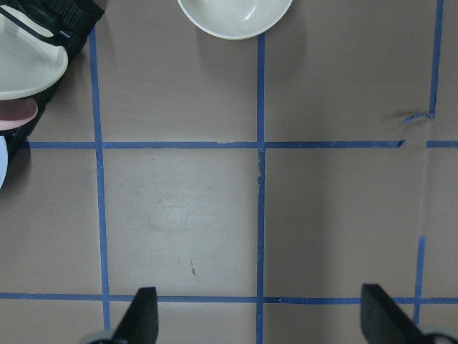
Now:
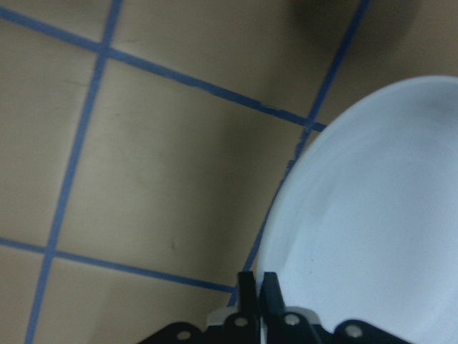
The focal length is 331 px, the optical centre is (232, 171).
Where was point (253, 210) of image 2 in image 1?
[280, 196]
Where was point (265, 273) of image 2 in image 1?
on the gripper
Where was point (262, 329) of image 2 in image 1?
on the gripper
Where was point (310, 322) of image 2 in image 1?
on the gripper
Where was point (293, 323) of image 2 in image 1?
on the gripper
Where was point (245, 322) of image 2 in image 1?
on the gripper
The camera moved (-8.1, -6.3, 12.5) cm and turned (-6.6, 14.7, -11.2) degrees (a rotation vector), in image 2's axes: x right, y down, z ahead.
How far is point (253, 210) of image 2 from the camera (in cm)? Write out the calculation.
Match in image 1: (280, 196)
Lens distortion: small
Corrected for the turn = (280, 196) rotated by (6.6, -14.7, 11.2) degrees = (193, 158)
Parallax in x = 193 - 253 = -60 px
Pixels from centre = 193 - 232 = -39 px
Depth = (focal length × move right - pixels from centre × move ahead) / parallax = (331 × (-8.1) - (-39) × 12.5) / (-60) = (-2681.1 - (-487.5)) / (-60) = -2193.6 / (-60) = 36.6 cm
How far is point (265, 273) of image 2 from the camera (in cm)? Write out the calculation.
Match in image 1: it moves with the camera, so can't triangulate
Depth ≈ 15.6 cm
